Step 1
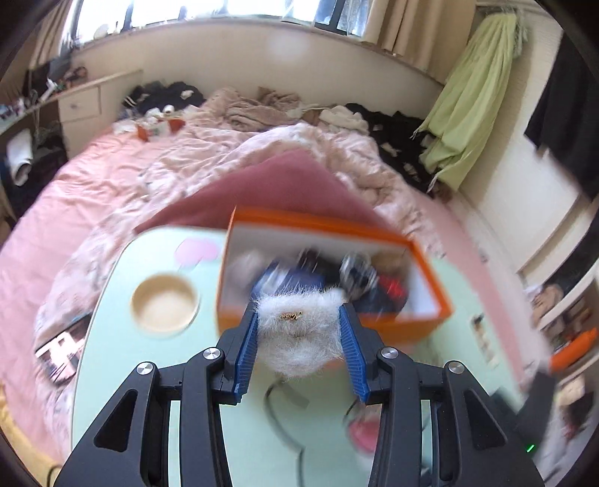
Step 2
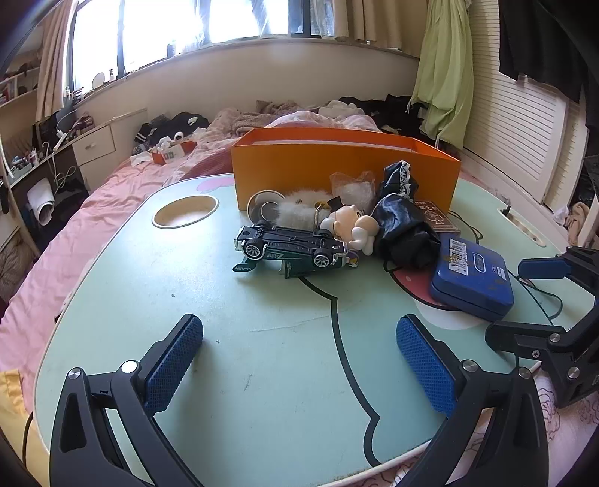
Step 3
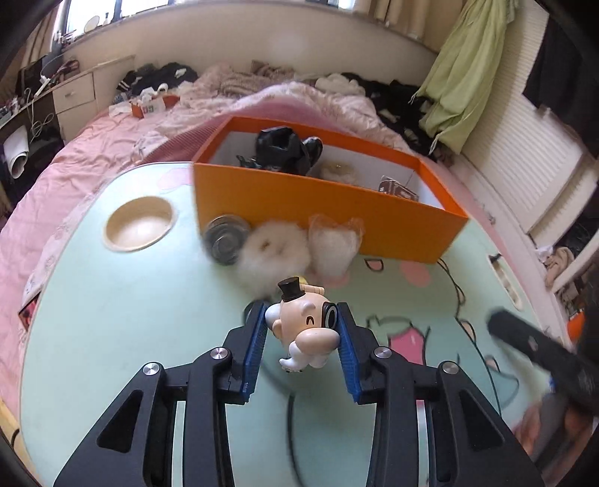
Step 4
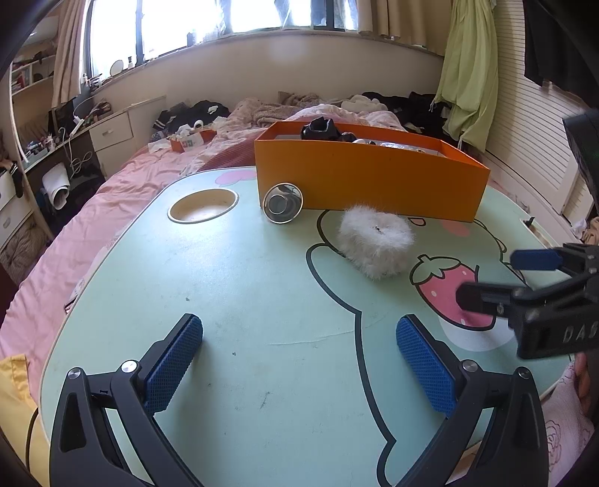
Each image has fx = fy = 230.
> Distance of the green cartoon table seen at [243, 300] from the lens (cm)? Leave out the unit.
13.1
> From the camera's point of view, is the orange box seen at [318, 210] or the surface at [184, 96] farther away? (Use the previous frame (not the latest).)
surface at [184, 96]
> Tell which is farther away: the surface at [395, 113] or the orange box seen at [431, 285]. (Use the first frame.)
surface at [395, 113]
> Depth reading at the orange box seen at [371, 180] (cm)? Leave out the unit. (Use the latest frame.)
19.0
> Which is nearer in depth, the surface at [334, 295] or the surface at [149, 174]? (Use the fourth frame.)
surface at [334, 295]
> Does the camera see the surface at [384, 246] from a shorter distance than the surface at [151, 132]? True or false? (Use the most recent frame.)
true
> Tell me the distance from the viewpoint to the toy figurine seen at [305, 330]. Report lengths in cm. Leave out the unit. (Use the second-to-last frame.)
9.8
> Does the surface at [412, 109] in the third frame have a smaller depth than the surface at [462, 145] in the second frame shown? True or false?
false
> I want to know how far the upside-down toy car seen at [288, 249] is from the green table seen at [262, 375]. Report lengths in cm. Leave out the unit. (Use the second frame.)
7.1
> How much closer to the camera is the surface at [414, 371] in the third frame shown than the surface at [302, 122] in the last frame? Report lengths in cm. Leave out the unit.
20.5
